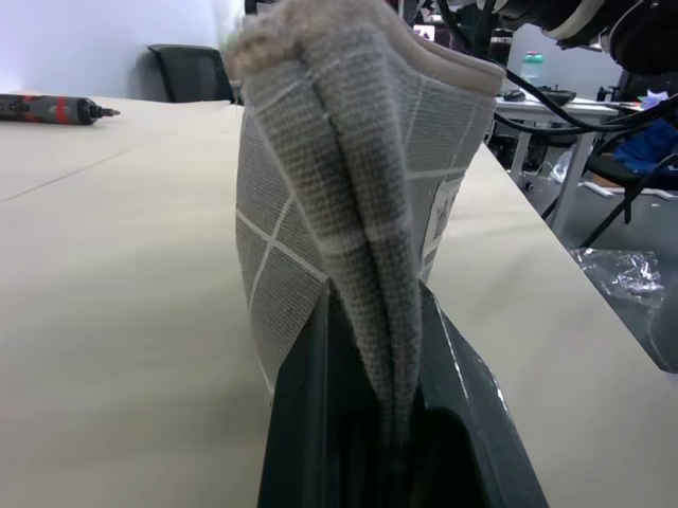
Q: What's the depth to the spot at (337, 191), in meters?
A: 0.06
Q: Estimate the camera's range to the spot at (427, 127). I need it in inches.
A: 4
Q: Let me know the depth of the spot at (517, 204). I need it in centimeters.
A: 38
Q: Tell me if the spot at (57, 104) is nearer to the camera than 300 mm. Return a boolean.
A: false
